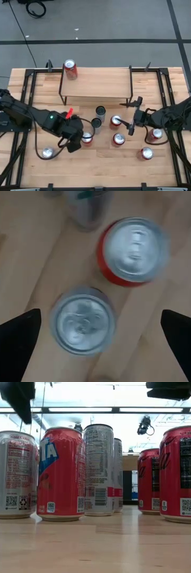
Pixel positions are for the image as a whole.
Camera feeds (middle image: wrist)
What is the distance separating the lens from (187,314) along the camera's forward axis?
285 mm

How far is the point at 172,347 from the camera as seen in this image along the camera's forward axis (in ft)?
0.323

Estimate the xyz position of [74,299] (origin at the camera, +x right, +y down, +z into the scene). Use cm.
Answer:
(-1.8, 1.1, 15.0)

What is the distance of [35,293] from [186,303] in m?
0.242

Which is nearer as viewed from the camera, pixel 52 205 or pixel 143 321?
pixel 52 205

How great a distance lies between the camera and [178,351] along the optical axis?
0.092 m

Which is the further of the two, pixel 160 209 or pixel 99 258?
pixel 160 209

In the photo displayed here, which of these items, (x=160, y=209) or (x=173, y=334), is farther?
(x=160, y=209)

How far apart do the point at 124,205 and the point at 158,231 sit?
13.8cm

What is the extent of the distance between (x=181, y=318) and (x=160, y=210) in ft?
0.764

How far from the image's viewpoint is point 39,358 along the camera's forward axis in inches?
10.51

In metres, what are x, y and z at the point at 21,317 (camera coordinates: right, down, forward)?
(-0.038, 0.016, 0.086)

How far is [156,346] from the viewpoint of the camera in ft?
0.930

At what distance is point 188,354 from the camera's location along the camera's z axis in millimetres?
85

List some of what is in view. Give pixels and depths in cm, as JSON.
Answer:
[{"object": "red can", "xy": [133, 249], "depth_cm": 15.1}, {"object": "silver can", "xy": [81, 323], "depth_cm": 14.8}]

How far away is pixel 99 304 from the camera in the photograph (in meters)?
0.151

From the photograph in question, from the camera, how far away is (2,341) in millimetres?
64
